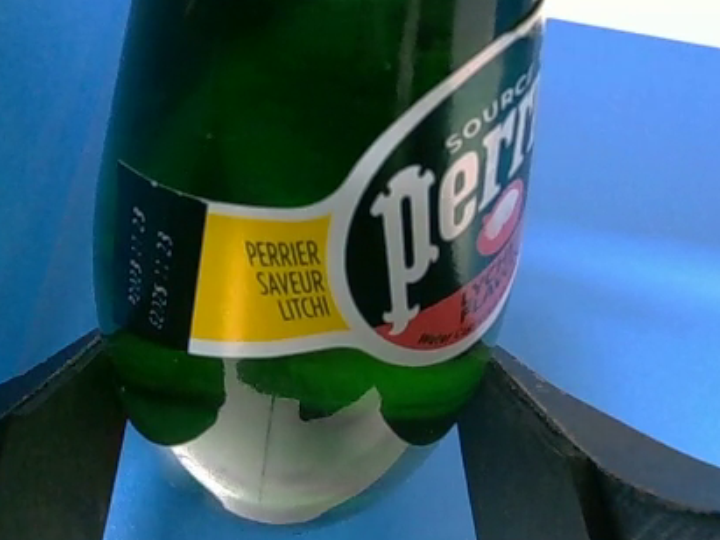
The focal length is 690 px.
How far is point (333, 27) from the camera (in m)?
0.071
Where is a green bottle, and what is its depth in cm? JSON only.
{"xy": [321, 139], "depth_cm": 7.7}
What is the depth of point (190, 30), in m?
0.075
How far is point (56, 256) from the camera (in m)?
0.187
